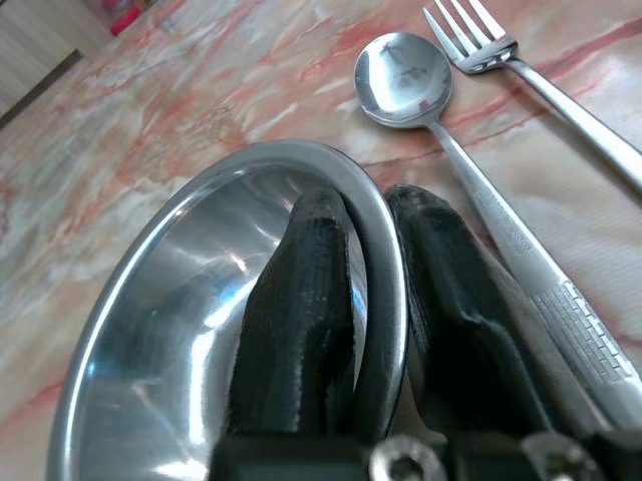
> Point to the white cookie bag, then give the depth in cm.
I don't see any white cookie bag in this image.
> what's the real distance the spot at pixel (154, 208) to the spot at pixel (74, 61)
103.7 cm
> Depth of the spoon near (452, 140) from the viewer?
14.1 cm
